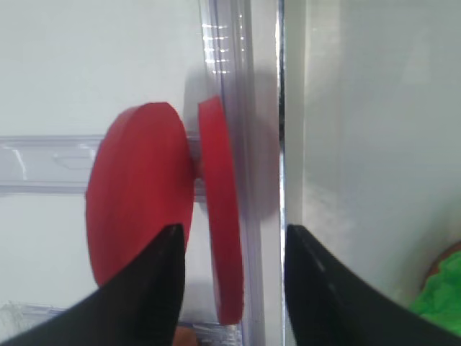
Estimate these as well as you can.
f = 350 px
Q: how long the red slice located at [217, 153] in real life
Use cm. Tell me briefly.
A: Along its longest axis, the red slice located at [217, 153] measures 7.8 centimeters.
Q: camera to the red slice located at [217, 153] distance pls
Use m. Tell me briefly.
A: The red slice located at [217, 153] has a depth from the camera of 0.106 meters.
